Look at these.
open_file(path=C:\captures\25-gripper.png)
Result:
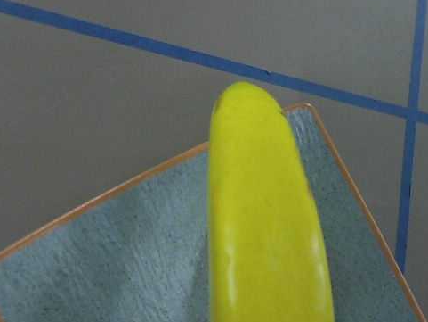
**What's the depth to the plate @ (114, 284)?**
236mm.

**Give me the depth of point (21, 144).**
279mm.

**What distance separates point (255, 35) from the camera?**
321mm.

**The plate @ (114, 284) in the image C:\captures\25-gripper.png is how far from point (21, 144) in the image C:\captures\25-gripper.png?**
115mm.

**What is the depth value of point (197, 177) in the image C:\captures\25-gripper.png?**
246mm.

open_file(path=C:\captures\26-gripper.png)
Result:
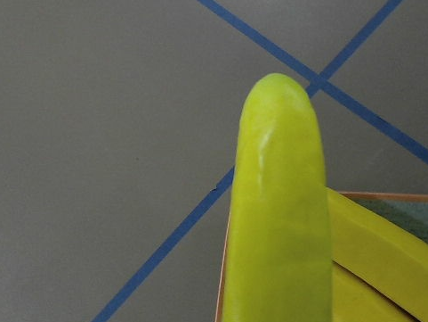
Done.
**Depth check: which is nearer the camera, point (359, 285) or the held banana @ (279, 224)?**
The held banana @ (279, 224).

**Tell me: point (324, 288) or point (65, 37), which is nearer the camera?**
Point (324, 288).

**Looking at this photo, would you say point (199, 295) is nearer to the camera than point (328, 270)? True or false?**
False.

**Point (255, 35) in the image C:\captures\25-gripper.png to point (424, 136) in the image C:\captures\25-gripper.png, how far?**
169mm.

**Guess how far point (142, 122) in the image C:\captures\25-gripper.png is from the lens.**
296mm.

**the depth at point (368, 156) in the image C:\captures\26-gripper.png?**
302mm.

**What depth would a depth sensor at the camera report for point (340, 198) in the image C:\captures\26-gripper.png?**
240mm.

